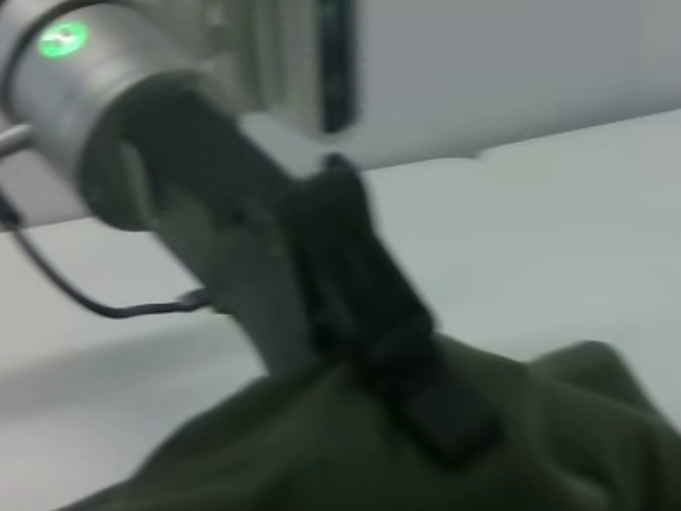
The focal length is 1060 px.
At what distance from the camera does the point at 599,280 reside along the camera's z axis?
629 mm

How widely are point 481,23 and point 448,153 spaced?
0.116 metres

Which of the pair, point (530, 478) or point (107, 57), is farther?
point (107, 57)

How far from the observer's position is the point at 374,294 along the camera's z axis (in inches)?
12.79

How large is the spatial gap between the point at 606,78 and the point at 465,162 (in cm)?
18.6

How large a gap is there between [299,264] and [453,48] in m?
0.650

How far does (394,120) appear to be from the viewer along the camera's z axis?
940 millimetres

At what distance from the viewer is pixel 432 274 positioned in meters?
0.667

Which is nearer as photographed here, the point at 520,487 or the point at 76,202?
the point at 520,487

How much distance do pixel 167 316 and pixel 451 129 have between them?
409 mm

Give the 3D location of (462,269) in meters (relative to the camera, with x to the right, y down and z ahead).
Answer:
(0.077, 0.009, 0.671)

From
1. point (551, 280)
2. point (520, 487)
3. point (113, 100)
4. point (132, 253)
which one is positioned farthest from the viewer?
point (132, 253)

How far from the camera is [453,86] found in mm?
951

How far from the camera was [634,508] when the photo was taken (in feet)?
1.147

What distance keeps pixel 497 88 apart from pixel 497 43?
0.040m

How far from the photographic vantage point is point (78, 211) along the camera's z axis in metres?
0.859

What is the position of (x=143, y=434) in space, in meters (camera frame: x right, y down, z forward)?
(-0.092, 0.084, 0.503)

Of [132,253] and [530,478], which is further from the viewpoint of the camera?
[132,253]

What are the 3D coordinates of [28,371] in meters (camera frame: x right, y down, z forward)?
(-0.167, 0.063, 0.588)

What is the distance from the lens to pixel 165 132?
37.4 cm

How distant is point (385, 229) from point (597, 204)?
15.8 cm

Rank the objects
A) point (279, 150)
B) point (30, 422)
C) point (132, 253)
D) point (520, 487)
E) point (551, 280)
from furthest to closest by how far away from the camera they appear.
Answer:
point (279, 150) > point (132, 253) > point (551, 280) > point (30, 422) > point (520, 487)

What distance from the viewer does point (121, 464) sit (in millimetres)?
480
